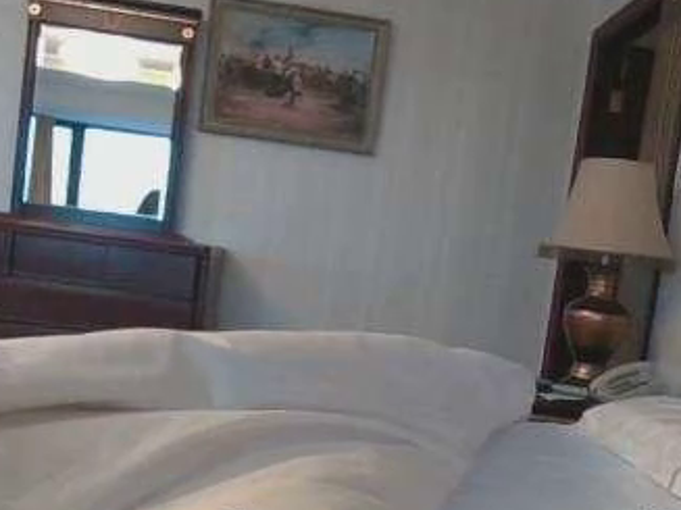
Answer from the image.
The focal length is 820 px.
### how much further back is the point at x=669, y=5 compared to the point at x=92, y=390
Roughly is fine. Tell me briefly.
I'd say 2.2m.

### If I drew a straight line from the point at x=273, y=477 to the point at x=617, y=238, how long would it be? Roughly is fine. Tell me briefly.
About 2.0m apart.

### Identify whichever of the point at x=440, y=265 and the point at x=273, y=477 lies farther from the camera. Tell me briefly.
The point at x=440, y=265 is farther.

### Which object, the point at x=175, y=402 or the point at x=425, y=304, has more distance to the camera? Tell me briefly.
That would be the point at x=425, y=304.

